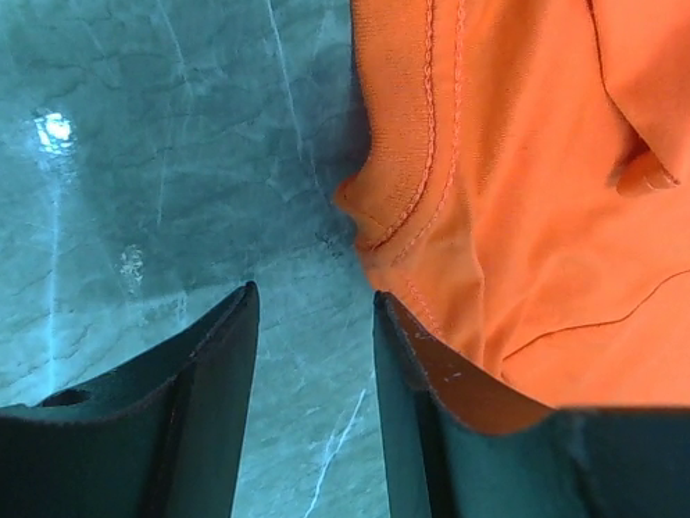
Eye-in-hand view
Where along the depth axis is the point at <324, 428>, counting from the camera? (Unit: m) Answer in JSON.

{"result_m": 0.215}

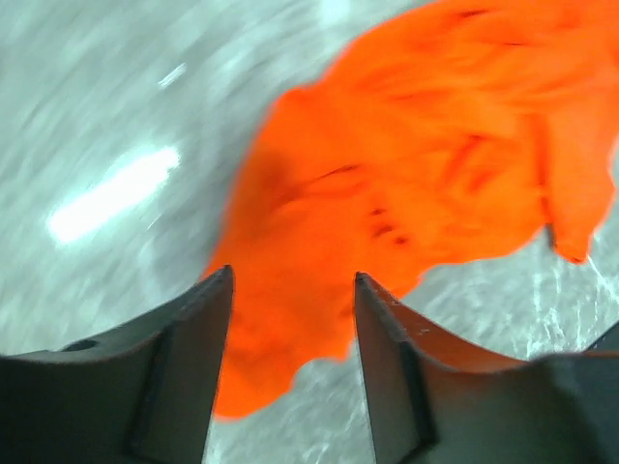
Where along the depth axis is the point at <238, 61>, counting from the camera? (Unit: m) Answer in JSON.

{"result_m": 0.260}

